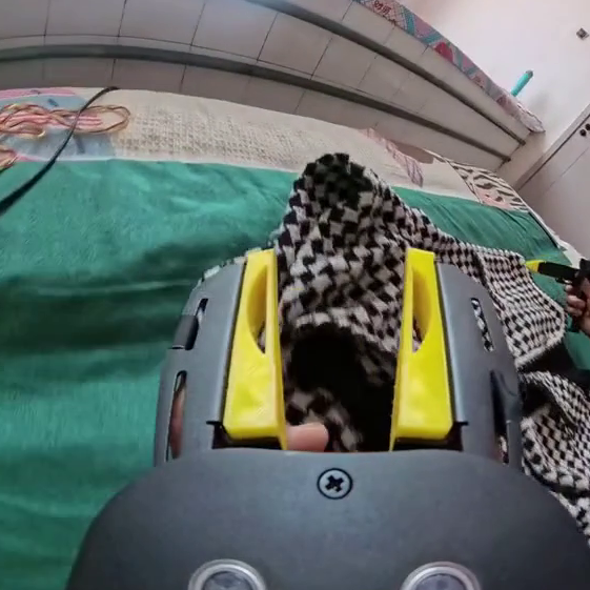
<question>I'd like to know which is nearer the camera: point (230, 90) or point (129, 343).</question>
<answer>point (129, 343)</answer>
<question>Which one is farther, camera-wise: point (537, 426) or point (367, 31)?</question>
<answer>point (367, 31)</answer>
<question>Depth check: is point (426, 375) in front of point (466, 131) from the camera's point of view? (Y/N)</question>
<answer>Y</answer>
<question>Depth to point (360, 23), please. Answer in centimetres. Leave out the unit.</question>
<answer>70.5</answer>
